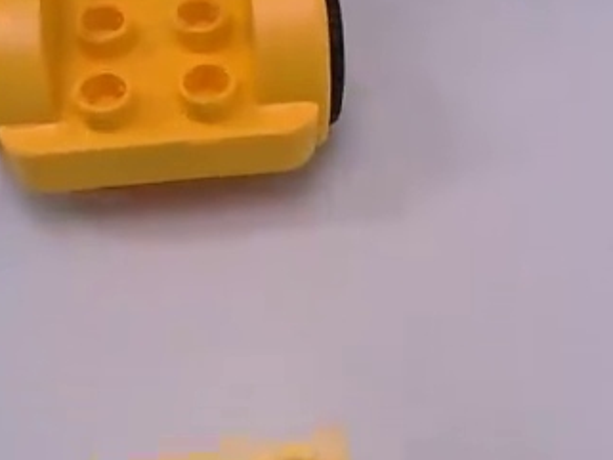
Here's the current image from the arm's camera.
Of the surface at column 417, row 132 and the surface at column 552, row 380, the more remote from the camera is the surface at column 417, row 132.
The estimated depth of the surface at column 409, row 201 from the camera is 13.7 centimeters.
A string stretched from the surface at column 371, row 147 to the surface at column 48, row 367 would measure 7.1 centimeters.
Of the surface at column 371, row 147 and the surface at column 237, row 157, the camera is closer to the surface at column 237, row 157.
